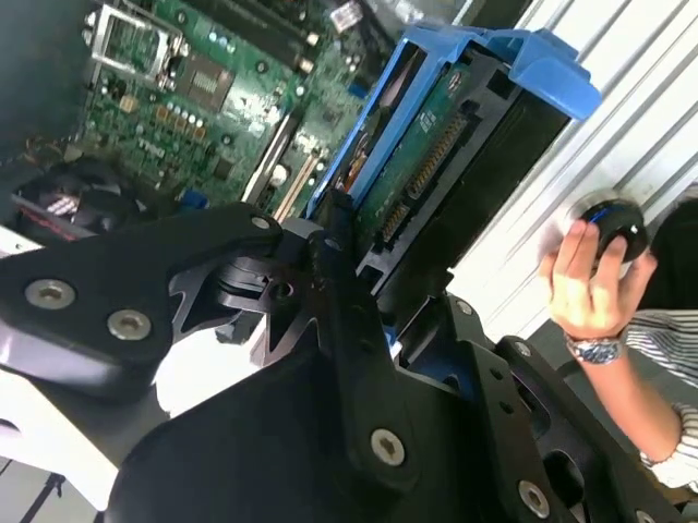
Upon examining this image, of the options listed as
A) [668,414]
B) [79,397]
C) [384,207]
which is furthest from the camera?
[668,414]

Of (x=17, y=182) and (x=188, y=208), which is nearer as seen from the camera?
(x=17, y=182)

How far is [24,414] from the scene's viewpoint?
64 millimetres

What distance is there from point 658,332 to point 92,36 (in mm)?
876

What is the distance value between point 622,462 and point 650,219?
0.454 m

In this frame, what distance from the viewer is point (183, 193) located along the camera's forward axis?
435 millimetres

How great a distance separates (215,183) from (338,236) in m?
0.342

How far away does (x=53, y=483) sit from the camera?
117.5 cm

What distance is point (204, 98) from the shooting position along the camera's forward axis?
0.391 meters

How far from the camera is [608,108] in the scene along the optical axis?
397mm

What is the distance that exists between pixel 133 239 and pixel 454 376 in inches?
2.97

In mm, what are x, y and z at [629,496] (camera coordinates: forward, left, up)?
(80, -53, -44)

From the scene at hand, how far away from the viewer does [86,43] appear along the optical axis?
0.348m

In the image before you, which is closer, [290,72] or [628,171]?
[290,72]

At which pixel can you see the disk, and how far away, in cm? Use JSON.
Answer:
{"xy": [437, 163], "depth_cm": 11.3}

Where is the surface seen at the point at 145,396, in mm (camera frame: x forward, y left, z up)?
(68, 32, -22)

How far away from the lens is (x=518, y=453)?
74mm

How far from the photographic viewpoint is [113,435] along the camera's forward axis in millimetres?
61
